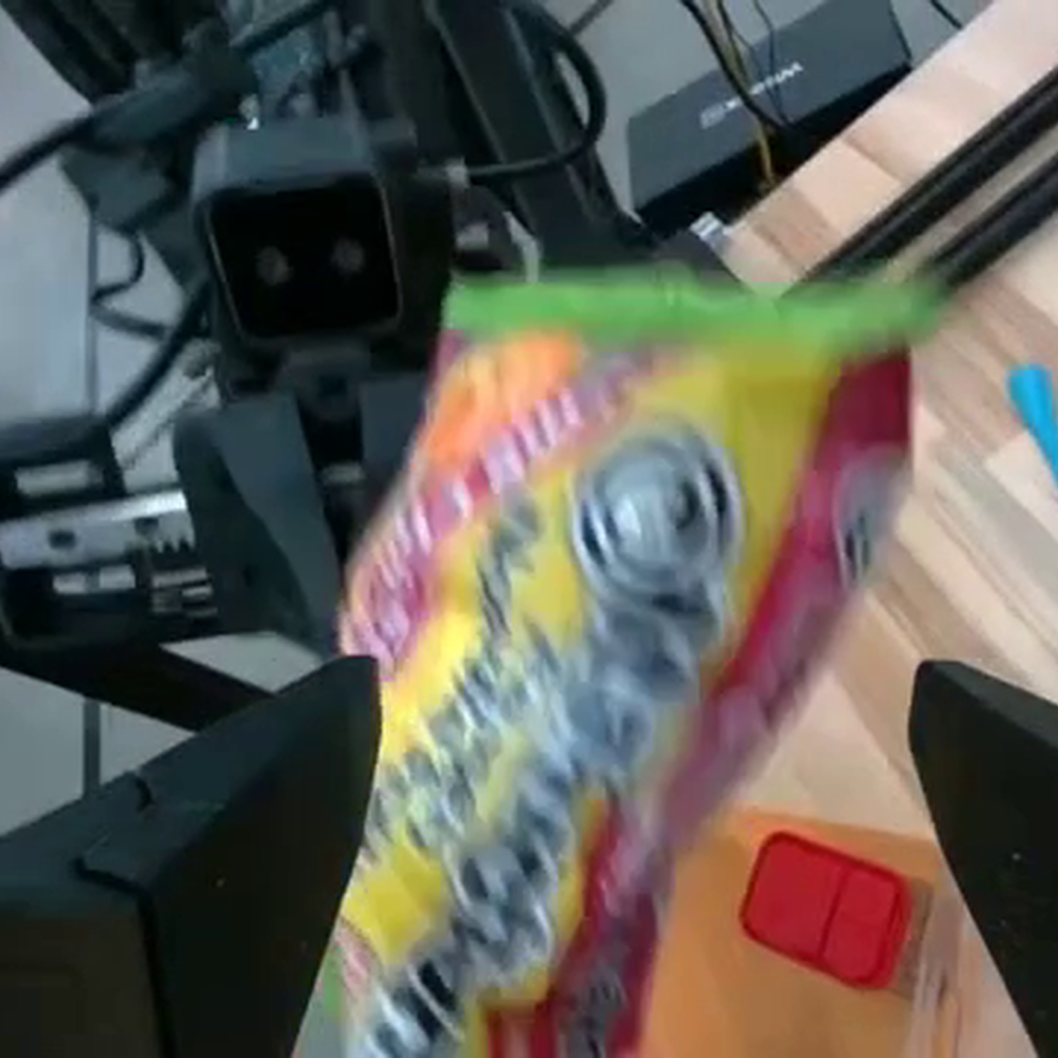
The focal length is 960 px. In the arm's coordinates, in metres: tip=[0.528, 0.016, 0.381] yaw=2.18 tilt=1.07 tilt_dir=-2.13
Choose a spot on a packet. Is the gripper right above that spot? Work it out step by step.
Packet: at (636, 589)
Going straight down, the gripper lands at: (700, 729)
Offset right in the image ≈ -0.002 m
Offset up in the image ≈ 0.015 m
Image right, in the arm's axes = (cos(yaw), sin(yaw)) = (cos(2.18), sin(2.18)) = (-0.572, 0.820)
Image up, in the arm's axes = (-sin(yaw), cos(yaw)) = (-0.820, -0.572)
Move = offset right × image right + offset up × image up = -0.002 × (-0.572, 0.820) + 0.015 × (-0.820, -0.572) = (-0.011, -0.010) m
Target = tip + move = (0.528, 0.016) + (-0.011, -0.010) = (0.517, 0.006) m
Distance to move = √((-0.011)² + (-0.010)²) = 0.015 m
Lined up (within 0.02 m)? 0.015 < 0.02, so yes
